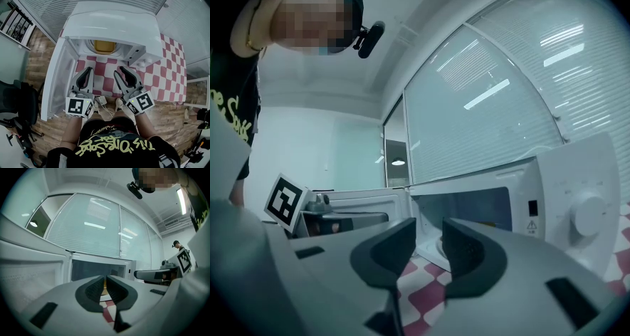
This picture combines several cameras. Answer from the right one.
How far off is the microwave at (484, 202) from whoever took this picture?
=> 0.398 metres.
What's the distance from my viewpoint to point (496, 142)?
=> 0.447 metres.
how far apart the microwave at (484, 202) and point (445, 85)
=> 0.858 metres.
